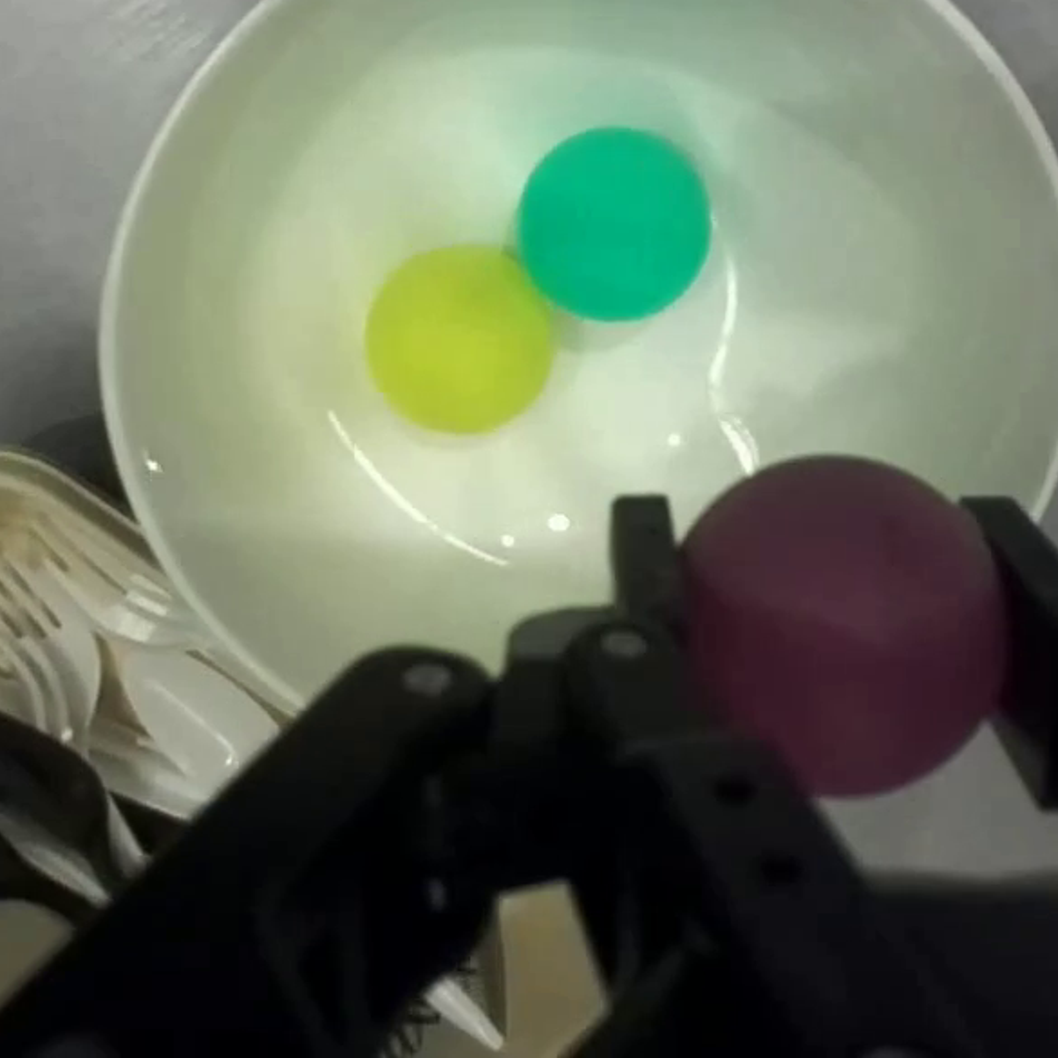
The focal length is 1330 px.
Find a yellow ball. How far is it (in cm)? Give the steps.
Position in the image: (460, 339)
Endpoints: (364, 340), (556, 340)
Size in pixels = 556 - 364 = 192 px
Actual size ≈ 4.0 cm
Depth = focal length * actual size / size in pixels = 1330 * 4.0 / 192 = 27.7 cm
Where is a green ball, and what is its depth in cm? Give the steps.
Position in the image: (615, 226)
Endpoints: (516, 225), (711, 225)
Size in pixels = 711 - 516 = 195 px
Actual size ≈ 3.9 cm
Depth = focal length * actual size / size in pixels = 1330 * 3.9 / 195 = 26.6 cm
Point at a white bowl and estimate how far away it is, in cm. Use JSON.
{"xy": [883, 281], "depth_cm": 27.9}
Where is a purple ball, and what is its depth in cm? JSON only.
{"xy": [841, 641], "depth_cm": 14.0}
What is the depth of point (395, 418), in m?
0.29
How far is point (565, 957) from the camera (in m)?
0.36
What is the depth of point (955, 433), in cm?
26.9
